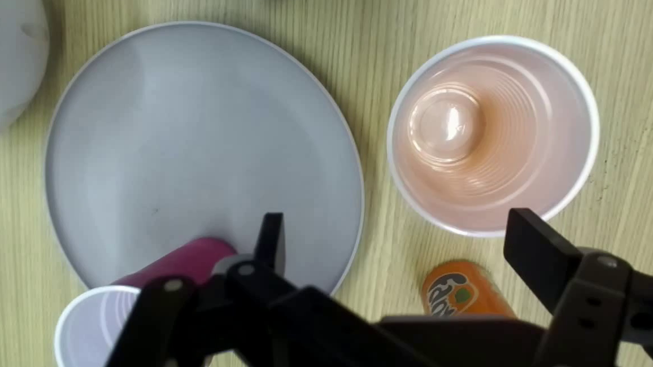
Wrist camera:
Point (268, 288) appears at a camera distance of 107 millimetres.
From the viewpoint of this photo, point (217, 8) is 309 millimetres away.
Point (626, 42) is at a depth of 283 millimetres.
